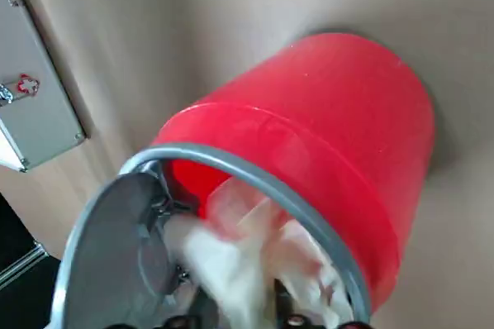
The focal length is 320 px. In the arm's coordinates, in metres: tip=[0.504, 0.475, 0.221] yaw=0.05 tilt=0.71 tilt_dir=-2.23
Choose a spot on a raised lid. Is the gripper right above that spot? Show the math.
Raised lid: at (106, 262)
Where the gripper would land: (246, 292)
Error right in the image ≈ -0.056 m
Error up in the image ≈ 0.021 m
Image right, in the arm's axes = (cos(yaw), sin(yaw)) = (cos(0.05), sin(0.05)) = (0.999, 0.050)
Image up, in the arm's axes = (-sin(yaw), cos(yaw)) = (-0.050, 0.999)
Move = error right × image right + error up × image up = -0.056 × (0.999, 0.050) + 0.021 × (-0.050, 0.999) = (-0.057, 0.018) m
New position = tip + move = (0.504, 0.475) + (-0.057, 0.018) = (0.447, 0.493) m
Length of the move = √((-0.057)² + 0.018²) = 0.060 m
Lined up (within 0.02 m)? 0.060 ≥ 0.02, so no
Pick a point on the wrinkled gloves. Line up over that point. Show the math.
Wrinkled gloves: at (237, 262)
Where the gripper would land: (246, 292)
Error right in the image ≈ -0.006 m
Error up in the image ≈ 0.016 m
Image right, in the arm's axes = (cos(yaw), sin(yaw)) = (cos(0.05), sin(0.05)) = (0.999, 0.050)
Image up, in the arm's axes = (-sin(yaw), cos(yaw)) = (-0.050, 0.999)
Move = error right × image right + error up × image up = -0.006 × (0.999, 0.050) + 0.016 × (-0.050, 0.999) = (-0.007, 0.016) m
New position = tip + move = (0.504, 0.475) + (-0.007, 0.016) = (0.497, 0.491) m
Length of the move = √((-0.007)² + 0.016²) = 0.017 m
Lined up before moving (within 0.02 m)? 0.017 < 0.02, so yes
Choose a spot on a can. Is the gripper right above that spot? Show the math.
Can: at (344, 130)
Where the gripper would land: (246, 292)
Error right in the image ≈ 0.019 m
Error up in the image ≈ 0.060 m
Image right, in the arm's axes = (cos(yaw), sin(yaw)) = (cos(0.05), sin(0.05)) = (0.999, 0.050)
Image up, in the arm's axes = (-sin(yaw), cos(yaw)) = (-0.050, 0.999)
Move = error right × image right + error up × image up = 0.019 × (0.999, 0.050) + 0.060 × (-0.050, 0.999) = (0.016, 0.061) m
New position = tip + move = (0.504, 0.475) + (0.016, 0.061) = (0.520, 0.536) m
Length of the move = √(0.016² + 0.061²) = 0.063 m
Lined up (within 0.02 m)? 0.063 ≥ 0.02, so no
